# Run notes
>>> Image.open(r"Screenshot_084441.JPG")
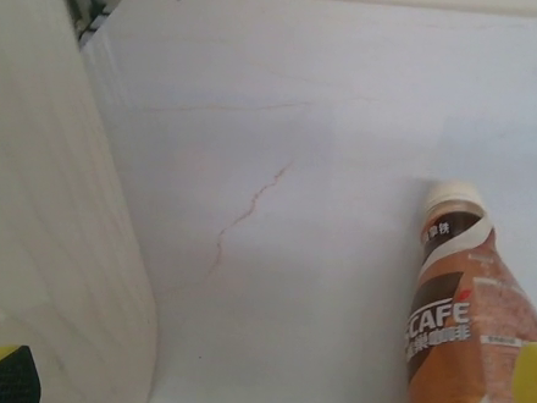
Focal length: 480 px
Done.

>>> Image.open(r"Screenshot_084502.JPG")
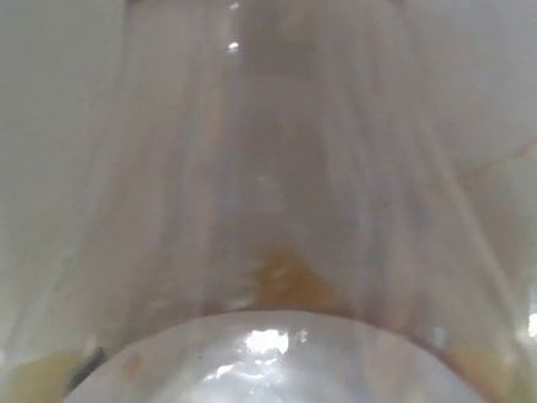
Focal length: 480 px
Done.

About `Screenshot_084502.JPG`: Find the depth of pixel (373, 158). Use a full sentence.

The camera depth at pixel (373, 158) is 3.1 inches.

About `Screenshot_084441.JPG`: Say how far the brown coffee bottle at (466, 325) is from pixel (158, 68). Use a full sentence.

A straight line from the brown coffee bottle at (466, 325) to pixel (158, 68) would be 12.2 inches long.

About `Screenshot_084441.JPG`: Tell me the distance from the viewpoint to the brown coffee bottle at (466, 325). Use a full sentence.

Looking through the camera, the brown coffee bottle at (466, 325) is about 7.6 inches away.

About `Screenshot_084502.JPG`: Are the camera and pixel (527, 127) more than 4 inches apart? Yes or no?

No.

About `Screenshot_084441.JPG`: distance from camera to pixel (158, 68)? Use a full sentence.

In camera coordinates, pixel (158, 68) has a depth of 15.6 inches.

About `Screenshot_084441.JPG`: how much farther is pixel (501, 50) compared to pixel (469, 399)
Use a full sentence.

Pixel (501, 50) is more remote from the camera than pixel (469, 399) by 8.7 inches.

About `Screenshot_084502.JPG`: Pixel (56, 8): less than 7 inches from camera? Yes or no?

Yes.

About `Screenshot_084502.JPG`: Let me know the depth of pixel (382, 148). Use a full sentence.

Pixel (382, 148) appears at a camera distance of 3.1 inches.

